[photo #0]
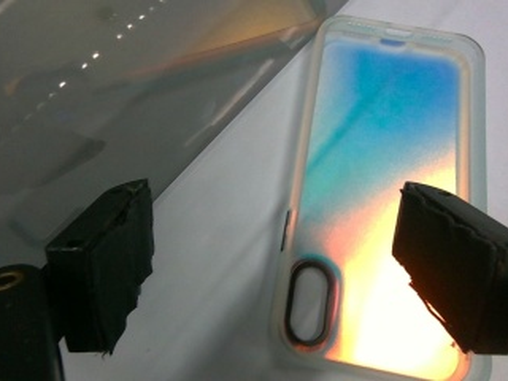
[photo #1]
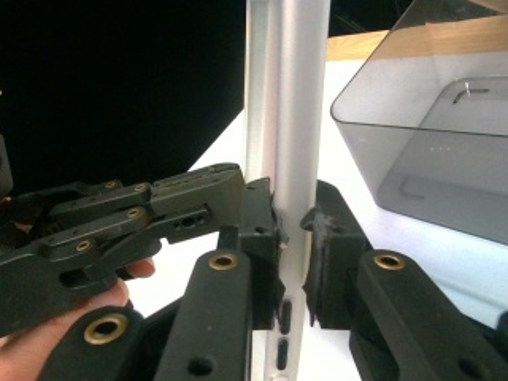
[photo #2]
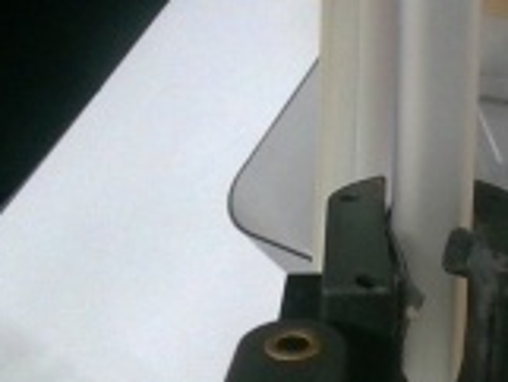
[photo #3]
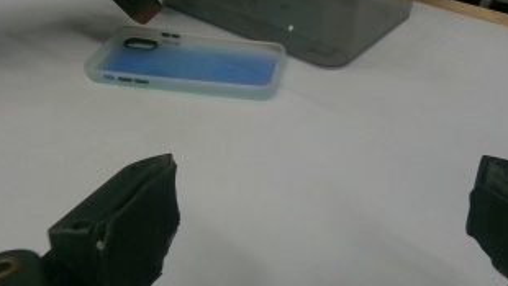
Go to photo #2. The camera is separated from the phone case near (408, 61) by 8.3 centimetres.
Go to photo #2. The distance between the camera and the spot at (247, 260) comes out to 38.5 centimetres.
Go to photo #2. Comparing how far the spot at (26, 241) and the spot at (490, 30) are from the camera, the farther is the spot at (26, 241).
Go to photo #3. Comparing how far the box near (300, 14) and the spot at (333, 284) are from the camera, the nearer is the spot at (333, 284).
